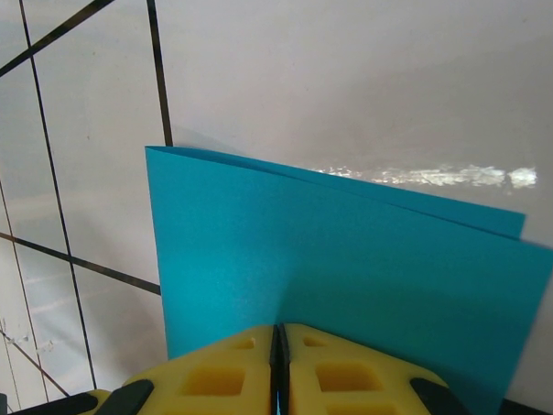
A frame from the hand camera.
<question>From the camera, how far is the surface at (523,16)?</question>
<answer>5.1cm</answer>
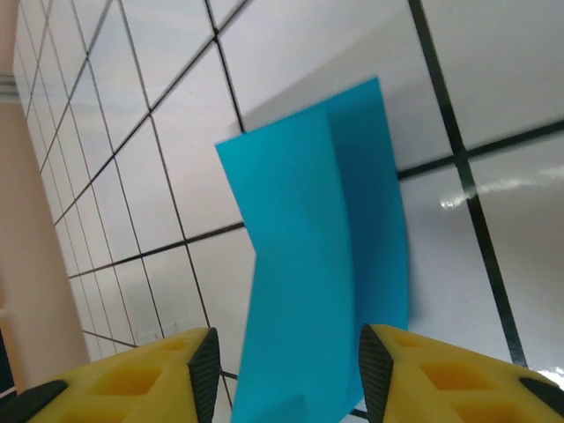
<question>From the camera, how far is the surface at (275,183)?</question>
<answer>16.0cm</answer>
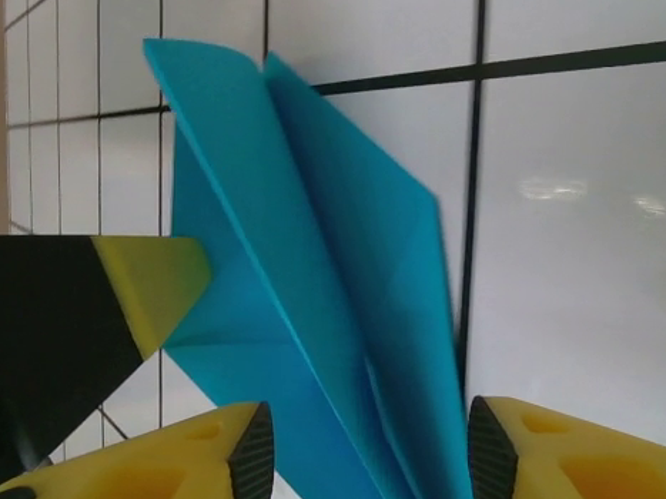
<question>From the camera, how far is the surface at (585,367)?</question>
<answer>12.3cm</answer>
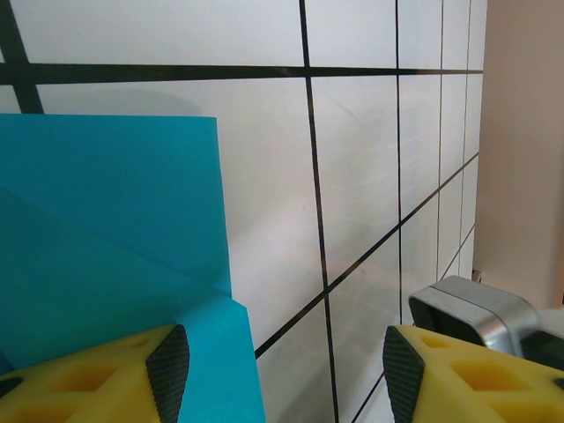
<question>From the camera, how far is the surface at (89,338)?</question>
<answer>7.9cm</answer>
